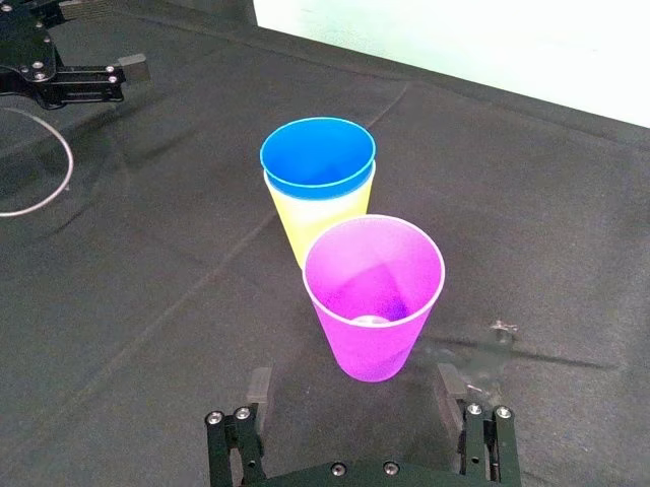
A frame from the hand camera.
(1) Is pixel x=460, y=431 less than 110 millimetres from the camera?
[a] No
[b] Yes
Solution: [a]
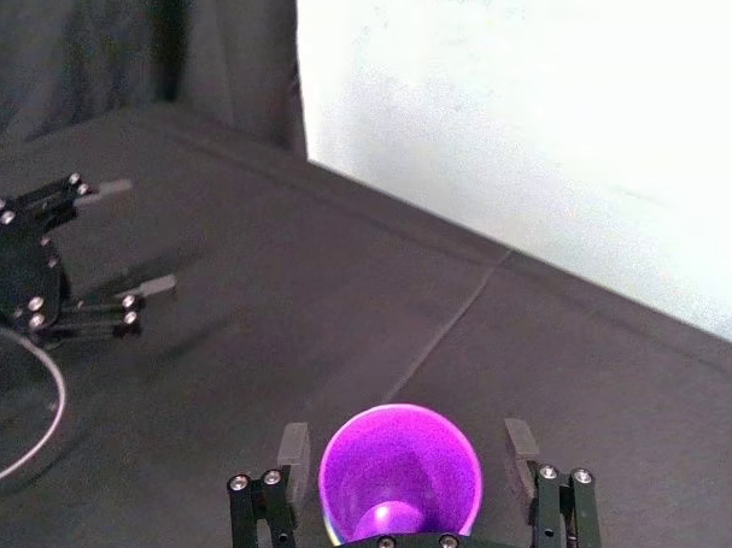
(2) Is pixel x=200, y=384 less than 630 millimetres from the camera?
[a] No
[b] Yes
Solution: [b]
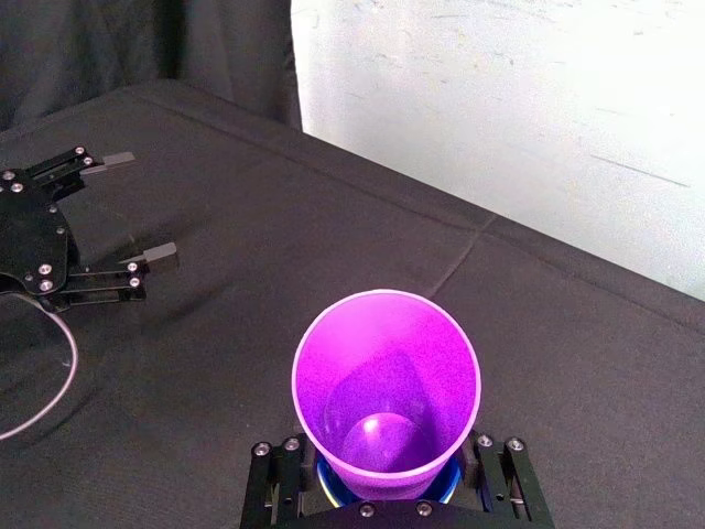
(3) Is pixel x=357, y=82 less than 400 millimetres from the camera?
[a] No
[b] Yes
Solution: [a]
